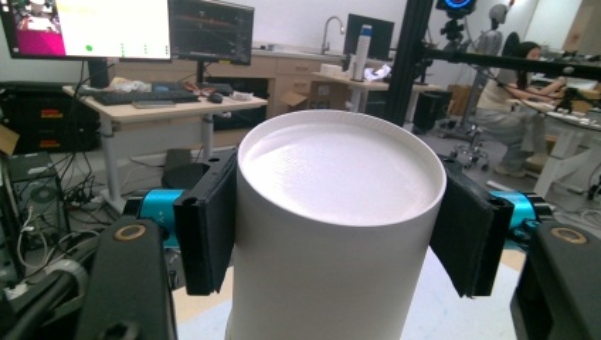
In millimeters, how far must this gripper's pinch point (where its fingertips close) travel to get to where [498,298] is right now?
524

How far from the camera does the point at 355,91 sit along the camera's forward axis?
2255 millimetres

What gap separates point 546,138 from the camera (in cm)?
272.5

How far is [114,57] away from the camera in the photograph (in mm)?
1371

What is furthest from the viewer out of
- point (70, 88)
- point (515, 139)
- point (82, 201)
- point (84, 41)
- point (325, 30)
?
point (325, 30)

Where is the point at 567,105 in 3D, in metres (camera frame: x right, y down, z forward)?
(1.168, -0.274, 1.325)

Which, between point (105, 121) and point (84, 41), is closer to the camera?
point (84, 41)

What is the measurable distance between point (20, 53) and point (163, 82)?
0.59m

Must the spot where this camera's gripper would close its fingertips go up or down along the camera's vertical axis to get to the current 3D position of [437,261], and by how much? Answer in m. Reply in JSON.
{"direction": "down", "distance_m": 0.164}

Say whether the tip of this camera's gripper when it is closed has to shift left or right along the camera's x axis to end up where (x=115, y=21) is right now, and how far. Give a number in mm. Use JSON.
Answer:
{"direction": "left", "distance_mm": 810}

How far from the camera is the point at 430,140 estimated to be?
12.312ft

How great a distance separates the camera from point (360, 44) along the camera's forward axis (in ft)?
6.93

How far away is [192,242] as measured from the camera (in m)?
0.07

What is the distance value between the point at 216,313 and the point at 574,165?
3112 mm

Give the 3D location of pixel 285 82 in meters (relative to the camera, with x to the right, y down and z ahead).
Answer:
(-0.129, -0.800, 2.866)

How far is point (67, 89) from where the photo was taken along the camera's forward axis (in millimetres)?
1396

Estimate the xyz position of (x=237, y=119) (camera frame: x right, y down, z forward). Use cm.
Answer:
(-55.3, -43.6, 274.0)

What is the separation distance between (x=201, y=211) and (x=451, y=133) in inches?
175.03

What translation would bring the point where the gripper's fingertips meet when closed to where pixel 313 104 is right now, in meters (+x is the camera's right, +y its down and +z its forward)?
(0.110, -0.545, 2.454)

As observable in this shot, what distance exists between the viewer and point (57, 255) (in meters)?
1.32

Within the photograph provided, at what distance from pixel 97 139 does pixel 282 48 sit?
6.240 feet

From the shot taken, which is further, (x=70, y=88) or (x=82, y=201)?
(x=82, y=201)

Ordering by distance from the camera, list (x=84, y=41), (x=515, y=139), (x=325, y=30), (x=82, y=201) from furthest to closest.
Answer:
(x=325, y=30) > (x=515, y=139) > (x=82, y=201) > (x=84, y=41)

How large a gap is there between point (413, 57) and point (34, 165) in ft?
5.61

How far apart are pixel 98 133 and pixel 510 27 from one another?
19.648 ft

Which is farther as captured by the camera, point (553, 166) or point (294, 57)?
point (294, 57)

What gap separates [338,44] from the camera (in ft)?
11.85
